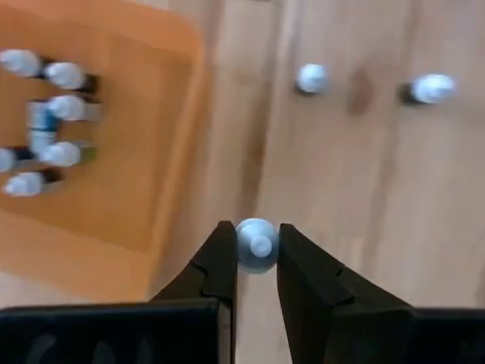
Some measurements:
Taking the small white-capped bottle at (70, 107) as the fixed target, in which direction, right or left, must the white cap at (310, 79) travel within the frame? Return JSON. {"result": "left"}
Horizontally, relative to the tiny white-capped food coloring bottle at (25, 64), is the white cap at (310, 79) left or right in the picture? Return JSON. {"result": "right"}
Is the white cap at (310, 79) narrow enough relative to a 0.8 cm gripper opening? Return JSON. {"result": false}
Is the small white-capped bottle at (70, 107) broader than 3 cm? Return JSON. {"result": false}
